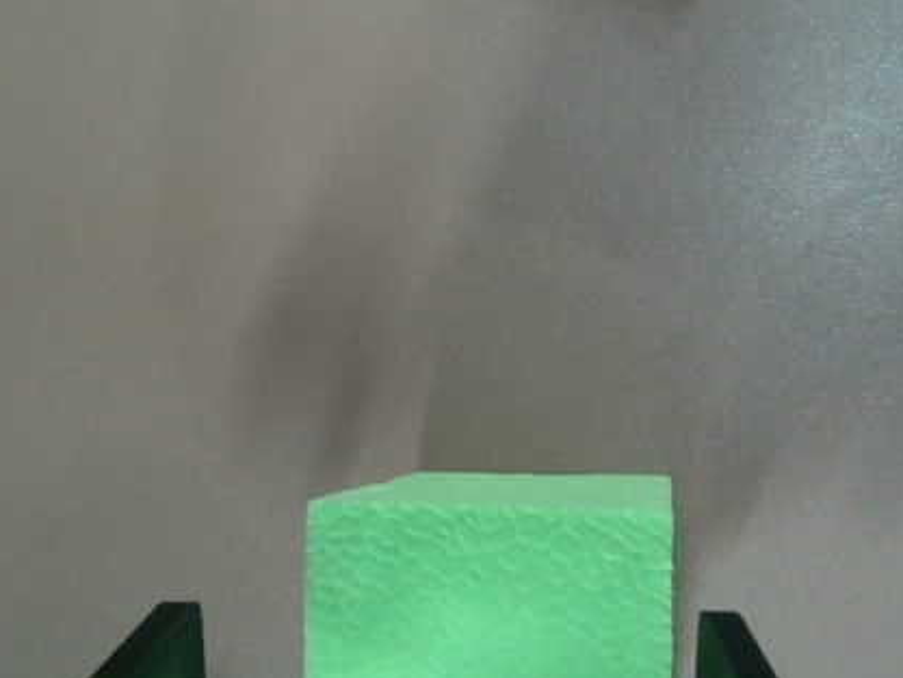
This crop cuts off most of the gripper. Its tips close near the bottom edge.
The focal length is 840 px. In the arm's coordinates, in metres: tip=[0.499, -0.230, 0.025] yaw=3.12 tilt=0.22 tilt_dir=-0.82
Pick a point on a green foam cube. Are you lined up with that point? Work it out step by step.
Green foam cube: pixel (492, 653)
Going straight down, the gripper lands at: (452, 653)
Error right in the image: about 0.014 m
Error up in the image: about 0.009 m
Image right, in the arm's axes = (cos(yaw), sin(yaw)) = (cos(3.12), sin(3.12)) = (-1.000, 0.022)
Image up, in the arm's axes = (-sin(yaw), cos(yaw)) = (-0.022, -1.000)
Move = error right * image right + error up * image up = 0.014 * (-1.000, 0.022) + 0.009 * (-0.022, -1.000) = (-0.014, -0.009) m
Goal = tip + move = (0.499, -0.230) + (-0.014, -0.009) = (0.485, -0.239) m
Distance to move = sqrt((-0.014)^2 + (-0.009)^2) = 0.017 m
Lined up (within 0.02 m)? 0.017 < 0.02, so yes
